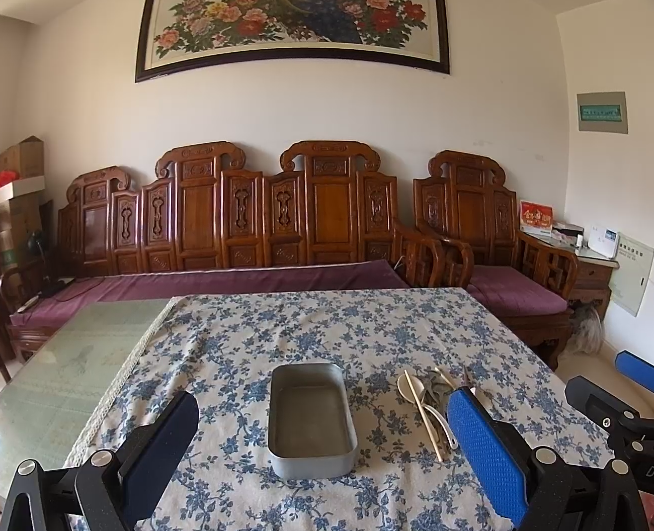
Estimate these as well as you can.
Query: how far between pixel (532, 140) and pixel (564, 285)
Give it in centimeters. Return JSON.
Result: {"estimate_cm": 101.5}
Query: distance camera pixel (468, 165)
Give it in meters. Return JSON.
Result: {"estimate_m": 1.603}
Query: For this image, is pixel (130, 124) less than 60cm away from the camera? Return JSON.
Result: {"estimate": false}
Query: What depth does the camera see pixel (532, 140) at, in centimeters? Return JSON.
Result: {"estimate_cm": 161.1}
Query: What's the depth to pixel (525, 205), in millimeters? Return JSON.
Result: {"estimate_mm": 1661}
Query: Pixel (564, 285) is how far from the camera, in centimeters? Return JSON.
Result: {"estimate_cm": 124.9}
